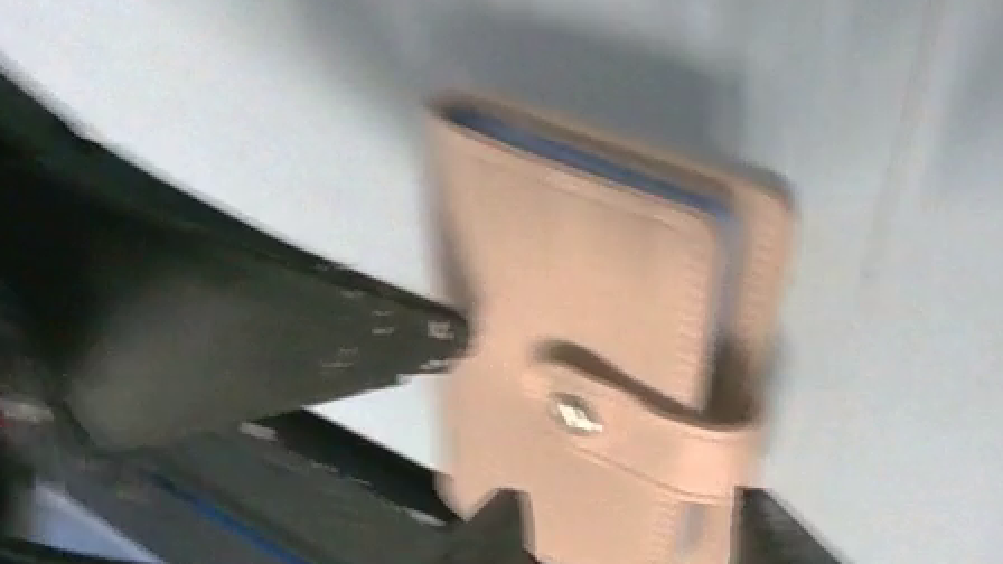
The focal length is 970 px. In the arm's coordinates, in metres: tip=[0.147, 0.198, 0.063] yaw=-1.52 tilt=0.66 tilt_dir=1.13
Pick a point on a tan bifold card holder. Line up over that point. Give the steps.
Tan bifold card holder: pixel (616, 245)
Going straight down, the gripper lands at: (792, 352)
Offset right in the picture ~ -0.030 m
Offset up in the picture ~ 0.021 m
Picture right, in the arm's axes = (cos(yaw), sin(yaw)) = (cos(-1.52), sin(-1.52)) = (0.051, -0.999)
Picture up, in the arm's axes = (-sin(yaw), cos(yaw)) = (0.999, 0.051)
Move = offset right * picture right + offset up * picture up = -0.030 * (0.051, -0.999) + 0.021 * (0.999, 0.051) = (0.019, 0.031) m
Target = tip + move = (0.147, 0.198) + (0.019, 0.031) = (0.166, 0.229) m
Distance to move = sqrt(0.019**2 + 0.031**2) = 0.036 m
Lined up before moving (within 0.02 m)? 0.036 >= 0.02, so no
